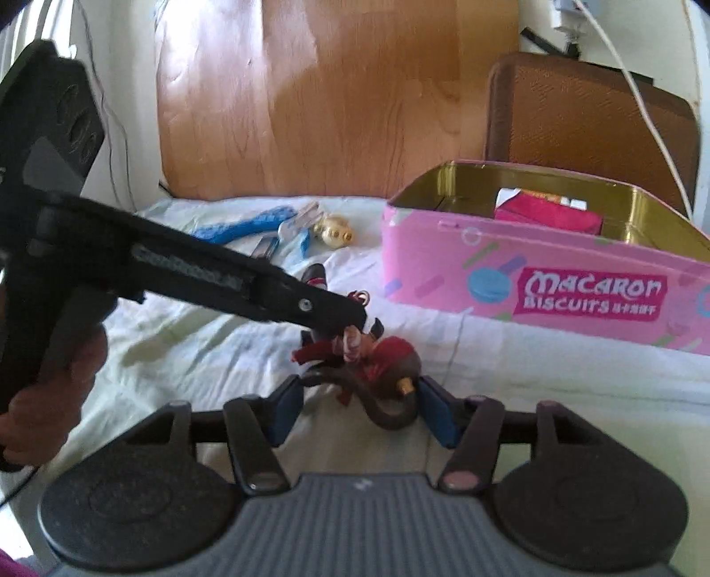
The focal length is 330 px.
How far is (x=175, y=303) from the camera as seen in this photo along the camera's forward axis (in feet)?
0.883

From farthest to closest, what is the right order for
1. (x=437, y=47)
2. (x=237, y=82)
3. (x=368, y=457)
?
(x=237, y=82)
(x=437, y=47)
(x=368, y=457)

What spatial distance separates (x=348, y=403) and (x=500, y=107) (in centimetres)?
43.9

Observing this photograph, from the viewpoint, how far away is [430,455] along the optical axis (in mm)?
134

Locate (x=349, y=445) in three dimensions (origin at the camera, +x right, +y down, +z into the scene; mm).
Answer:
(-5, 63, 142)

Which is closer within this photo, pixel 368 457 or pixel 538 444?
pixel 538 444

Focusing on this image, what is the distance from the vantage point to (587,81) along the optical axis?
0.293 metres

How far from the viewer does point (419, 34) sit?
13.81 inches

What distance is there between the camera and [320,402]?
6.47 inches

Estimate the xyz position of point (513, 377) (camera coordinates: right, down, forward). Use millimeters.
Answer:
(85, 39, 168)

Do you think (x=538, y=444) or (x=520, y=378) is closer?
(x=538, y=444)

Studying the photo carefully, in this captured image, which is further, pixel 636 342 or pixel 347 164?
pixel 347 164

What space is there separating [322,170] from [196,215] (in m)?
0.236

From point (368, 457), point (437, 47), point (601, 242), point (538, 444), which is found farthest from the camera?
point (437, 47)

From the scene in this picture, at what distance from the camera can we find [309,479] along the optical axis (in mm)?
57

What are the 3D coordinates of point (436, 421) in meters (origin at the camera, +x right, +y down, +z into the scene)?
(0.027, 0.040, 0.110)

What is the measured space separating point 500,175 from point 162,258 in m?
0.463

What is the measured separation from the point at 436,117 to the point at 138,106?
0.739 metres

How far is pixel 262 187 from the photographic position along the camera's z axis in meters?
0.588

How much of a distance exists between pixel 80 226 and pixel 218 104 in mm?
627

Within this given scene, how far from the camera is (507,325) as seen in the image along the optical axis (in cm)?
20.9

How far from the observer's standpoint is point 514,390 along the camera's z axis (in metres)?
0.159

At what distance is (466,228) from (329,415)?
0.441 ft
